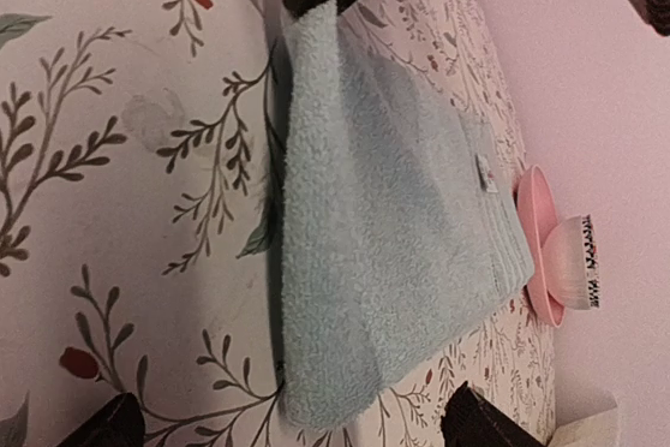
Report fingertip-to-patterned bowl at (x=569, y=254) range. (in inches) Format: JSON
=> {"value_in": 17.2}
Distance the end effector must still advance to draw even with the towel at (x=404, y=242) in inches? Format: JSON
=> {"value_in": 4.2}
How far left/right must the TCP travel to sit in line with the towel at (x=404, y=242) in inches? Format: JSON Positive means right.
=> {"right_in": 2.2}
